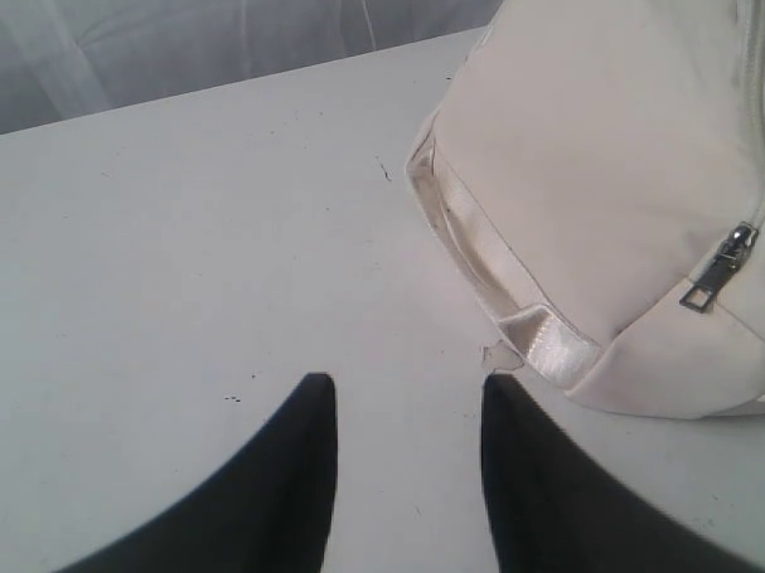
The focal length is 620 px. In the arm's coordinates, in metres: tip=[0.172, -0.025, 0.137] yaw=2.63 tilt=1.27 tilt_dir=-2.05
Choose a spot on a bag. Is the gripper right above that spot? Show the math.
Bag: at (605, 169)
Going straight down, the gripper lands: below the image
Gap right in the image ≈ 0.087 m
Gap up in the image ≈ 0.176 m
Image right, in the arm's axes = (cos(yaw), sin(yaw)) = (cos(2.63), sin(2.63)) = (-0.872, 0.490)
Image up, in the arm's axes = (-sin(yaw), cos(yaw)) = (-0.490, -0.872)
Move = gap right · image right + gap up · image up = 0.087 · (-0.872, 0.490) + 0.176 · (-0.490, -0.872) = (-0.162, -0.111) m
New position = tip + move = (0.172, -0.025) + (-0.162, -0.111) = (0.010, -0.136) m
Length of the move = √((-0.162)² + (-0.111)²) = 0.196 m
Lined up (within 0.02 m)? 0.196 ≥ 0.02, so no
